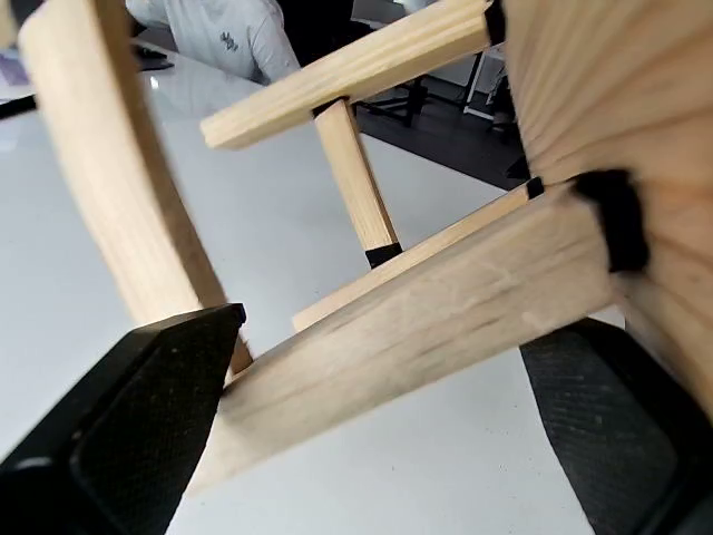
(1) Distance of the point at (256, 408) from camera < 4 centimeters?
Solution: No
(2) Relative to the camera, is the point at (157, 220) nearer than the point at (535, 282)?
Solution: No
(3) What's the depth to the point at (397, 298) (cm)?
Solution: Roughly 7.7 centimeters
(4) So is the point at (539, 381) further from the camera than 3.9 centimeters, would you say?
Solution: Yes
